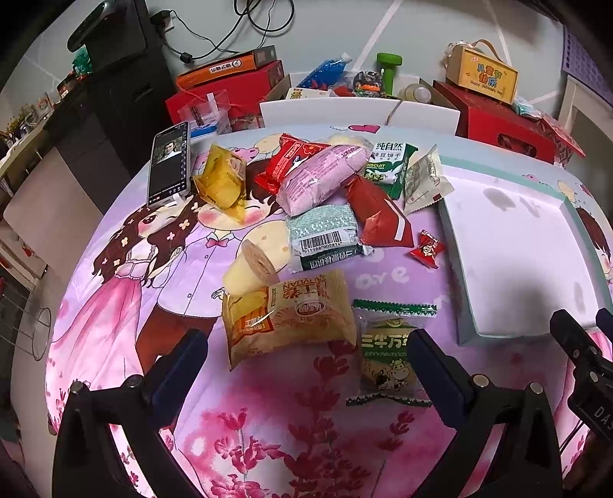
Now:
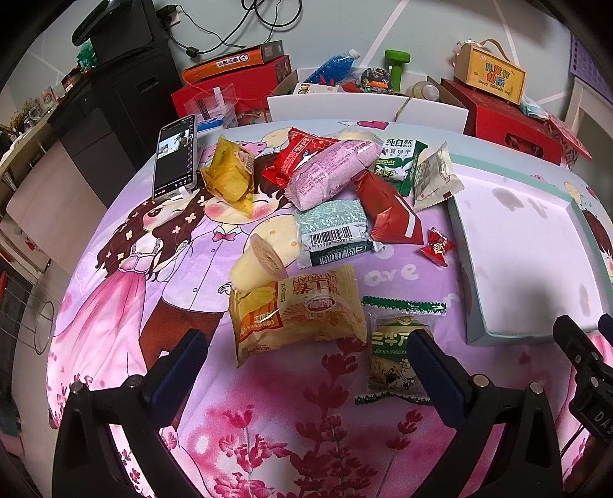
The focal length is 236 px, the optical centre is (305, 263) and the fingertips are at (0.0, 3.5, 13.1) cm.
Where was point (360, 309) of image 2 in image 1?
[350, 312]
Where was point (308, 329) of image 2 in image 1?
[299, 332]
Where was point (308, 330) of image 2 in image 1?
[299, 334]
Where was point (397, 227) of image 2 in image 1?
[387, 231]
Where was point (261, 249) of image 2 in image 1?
[253, 254]
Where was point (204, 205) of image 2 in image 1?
[197, 212]
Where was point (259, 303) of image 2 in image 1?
[251, 308]
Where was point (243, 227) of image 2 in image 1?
[236, 233]
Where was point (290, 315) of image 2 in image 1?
[281, 319]
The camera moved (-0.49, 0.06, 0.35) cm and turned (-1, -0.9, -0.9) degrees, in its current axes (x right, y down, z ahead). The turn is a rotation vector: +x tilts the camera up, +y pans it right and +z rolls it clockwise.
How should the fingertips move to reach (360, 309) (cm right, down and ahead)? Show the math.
Match in image 1: (350, 312)
Lens distortion: small
Corrected for the turn = (350, 312) rotated by (1, 0.9, 0.9) degrees = (353, 309)
Shift in x = 353 - 360 = -7 px, too small to triangulate
Estimated depth: about 16.0 cm
Right of the camera = (x - centre x) * depth / focal length = (360 - 305) * 16.0 / 236 = 3.7 cm
Down from the camera = (y - centre y) * depth / focal length = (309 - 263) * 16.0 / 236 = 3.1 cm
Offset = (right, down, depth) - fingertips = (3.7, 3.1, 16.0) - (0.0, 3.5, 13.1) = (3.7, -0.4, 2.9) cm
Between the fingers? no
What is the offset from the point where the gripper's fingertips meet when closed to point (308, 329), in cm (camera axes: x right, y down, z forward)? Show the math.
Match in image 1: (299, 332)
Lens distortion: small
Corrected for the turn = (299, 332) rotated by (1, 0.9, 0.9) degrees = (302, 327)
Shift in x = 302 - 308 = -6 px, too small to triangulate
Estimated depth: about 14.7 cm
Right of the camera = (x - centre x) * depth / focal length = (308 - 305) * 14.7 / 236 = 0.2 cm
Down from the camera = (y - centre y) * depth / focal length = (329 - 263) * 14.7 / 236 = 4.1 cm
Offset = (right, down, depth) - fingertips = (0.2, 4.1, 14.7) - (0.0, 3.5, 13.1) = (0.2, 0.6, 1.6) cm
Between the fingers? maybe
